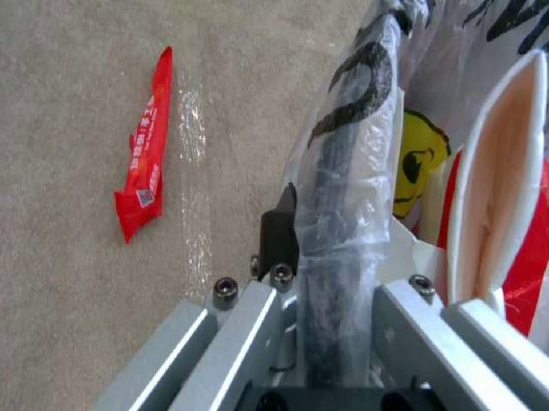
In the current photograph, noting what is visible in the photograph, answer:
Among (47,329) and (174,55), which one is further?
(174,55)

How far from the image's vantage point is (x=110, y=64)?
0.433 meters

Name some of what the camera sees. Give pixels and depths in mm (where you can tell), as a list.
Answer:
- red wrapper [146,165]: 378 mm
- white slipper sole [498,188]

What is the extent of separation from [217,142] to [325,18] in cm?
40.3

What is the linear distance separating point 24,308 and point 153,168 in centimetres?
18.6

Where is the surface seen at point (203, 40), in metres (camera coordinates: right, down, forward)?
(-0.129, -0.229, 0.517)

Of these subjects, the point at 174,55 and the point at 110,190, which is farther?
the point at 174,55

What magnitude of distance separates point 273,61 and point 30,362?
51.8cm

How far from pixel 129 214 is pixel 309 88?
403 mm

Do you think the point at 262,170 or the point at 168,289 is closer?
the point at 168,289

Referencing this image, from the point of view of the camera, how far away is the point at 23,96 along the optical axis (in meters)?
0.373

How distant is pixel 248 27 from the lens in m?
0.569

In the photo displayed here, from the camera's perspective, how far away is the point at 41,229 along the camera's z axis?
1.123 ft

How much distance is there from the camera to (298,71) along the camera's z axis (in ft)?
1.957

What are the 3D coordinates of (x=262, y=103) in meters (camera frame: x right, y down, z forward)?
(-0.022, -0.146, 0.535)

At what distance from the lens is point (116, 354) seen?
341mm

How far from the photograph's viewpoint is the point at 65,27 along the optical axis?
0.421 metres

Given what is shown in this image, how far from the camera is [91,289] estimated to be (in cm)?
34.6
